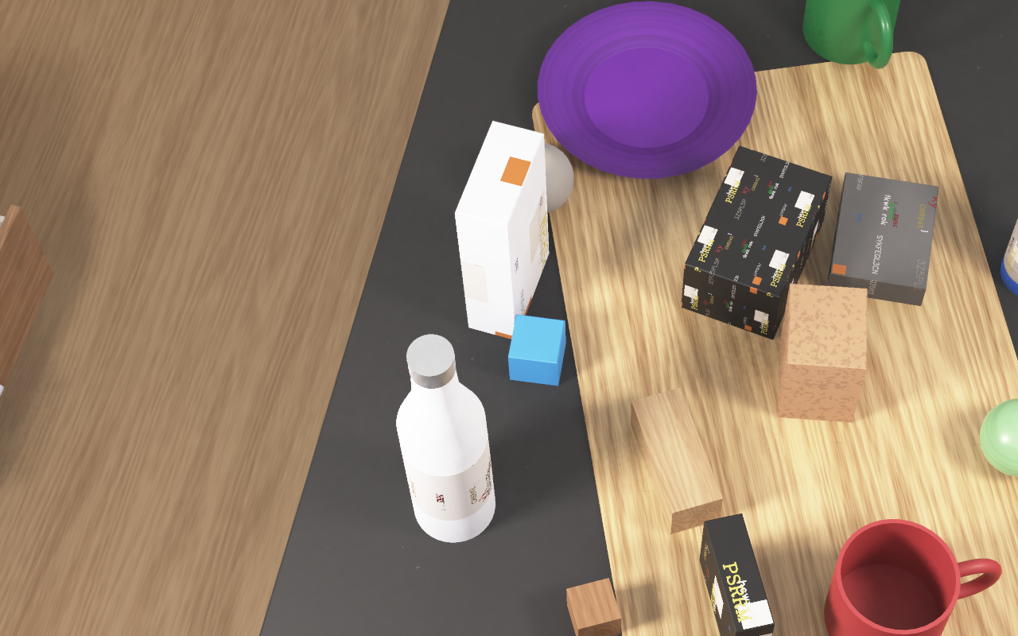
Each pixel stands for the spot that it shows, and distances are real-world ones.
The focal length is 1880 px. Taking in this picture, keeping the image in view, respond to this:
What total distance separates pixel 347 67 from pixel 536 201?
1342 mm

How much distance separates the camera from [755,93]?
5.013 feet

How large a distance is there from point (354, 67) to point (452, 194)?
3.920ft

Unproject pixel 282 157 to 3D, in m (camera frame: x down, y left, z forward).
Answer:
(-0.221, 0.312, 2.597)

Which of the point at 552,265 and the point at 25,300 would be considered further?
the point at 25,300

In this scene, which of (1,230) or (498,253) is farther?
(1,230)

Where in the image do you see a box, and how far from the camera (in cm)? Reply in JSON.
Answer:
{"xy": [755, 242], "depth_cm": 140.2}

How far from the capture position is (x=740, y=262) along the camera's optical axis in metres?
1.393

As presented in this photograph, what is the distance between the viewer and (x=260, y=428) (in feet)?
7.851

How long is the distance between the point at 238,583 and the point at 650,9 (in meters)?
1.024

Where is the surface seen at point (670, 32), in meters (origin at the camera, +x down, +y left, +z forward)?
(-0.238, -0.134, 1.570)

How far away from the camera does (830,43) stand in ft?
5.063

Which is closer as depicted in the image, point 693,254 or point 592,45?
point 693,254

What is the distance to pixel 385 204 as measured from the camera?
2552 millimetres

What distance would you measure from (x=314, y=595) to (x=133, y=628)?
985 millimetres

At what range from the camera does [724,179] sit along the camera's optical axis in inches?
56.31

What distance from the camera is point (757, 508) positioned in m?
1.367

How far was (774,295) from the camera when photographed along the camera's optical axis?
1.379 metres
